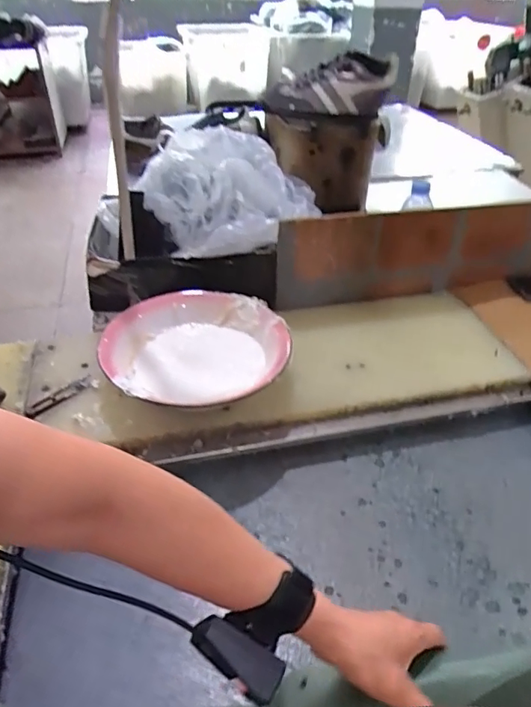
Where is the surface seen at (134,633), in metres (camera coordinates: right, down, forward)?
(-0.132, 0.283, 0.513)

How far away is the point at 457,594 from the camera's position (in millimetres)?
554

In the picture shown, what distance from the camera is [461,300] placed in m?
0.910

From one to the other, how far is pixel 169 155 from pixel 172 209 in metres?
0.086

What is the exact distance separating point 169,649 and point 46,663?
119 millimetres

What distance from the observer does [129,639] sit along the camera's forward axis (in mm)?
510

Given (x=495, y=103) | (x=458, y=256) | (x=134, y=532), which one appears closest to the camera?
(x=134, y=532)

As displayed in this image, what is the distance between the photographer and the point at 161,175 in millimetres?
810

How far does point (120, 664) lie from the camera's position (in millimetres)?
495

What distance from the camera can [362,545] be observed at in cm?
59.7

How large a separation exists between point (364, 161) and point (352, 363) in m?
0.438

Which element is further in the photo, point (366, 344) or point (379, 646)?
point (366, 344)

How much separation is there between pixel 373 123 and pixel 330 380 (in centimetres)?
52.0

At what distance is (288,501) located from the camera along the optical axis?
65.2 cm

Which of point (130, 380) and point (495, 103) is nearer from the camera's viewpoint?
point (130, 380)

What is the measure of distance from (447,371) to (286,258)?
308mm

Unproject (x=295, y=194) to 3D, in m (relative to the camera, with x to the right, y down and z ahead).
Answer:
(0.051, -0.277, 0.882)

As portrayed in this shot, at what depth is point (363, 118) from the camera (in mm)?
929

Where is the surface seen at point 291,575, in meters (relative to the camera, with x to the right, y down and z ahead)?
(0.020, 0.173, 0.395)

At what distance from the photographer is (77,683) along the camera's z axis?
1.586ft

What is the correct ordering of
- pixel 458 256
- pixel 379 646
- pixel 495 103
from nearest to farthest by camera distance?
pixel 379 646 < pixel 458 256 < pixel 495 103

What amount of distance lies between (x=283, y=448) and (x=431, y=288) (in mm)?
444

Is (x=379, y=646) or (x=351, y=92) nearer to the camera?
(x=379, y=646)
